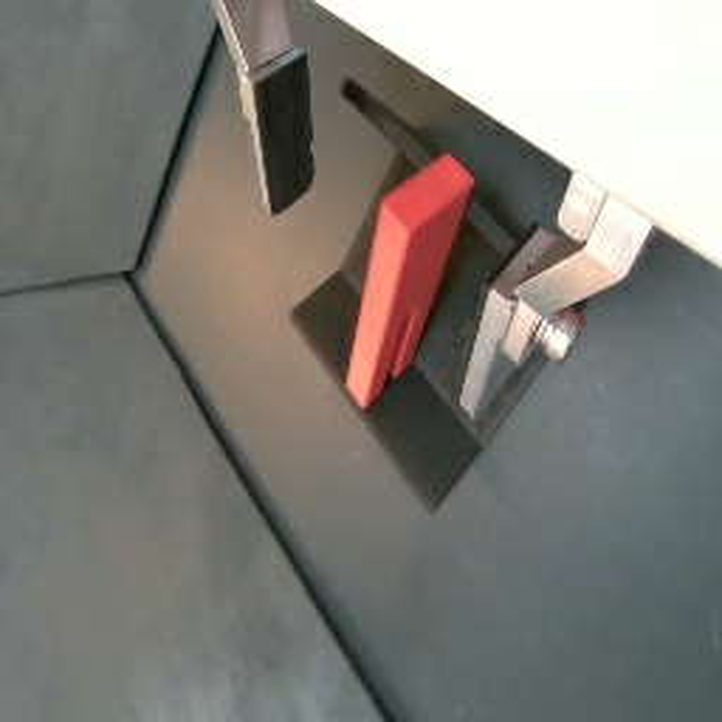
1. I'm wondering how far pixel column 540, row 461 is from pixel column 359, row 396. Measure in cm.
That's roughly 9.9 centimetres.
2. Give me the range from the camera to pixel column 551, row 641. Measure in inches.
9.3 inches from the camera.
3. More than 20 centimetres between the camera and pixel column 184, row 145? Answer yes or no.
Yes
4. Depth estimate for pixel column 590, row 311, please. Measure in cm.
Around 21.5 centimetres.
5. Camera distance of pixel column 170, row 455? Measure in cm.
Close to 34.3 centimetres.
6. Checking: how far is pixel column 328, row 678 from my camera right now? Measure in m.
0.291 metres, roughly.
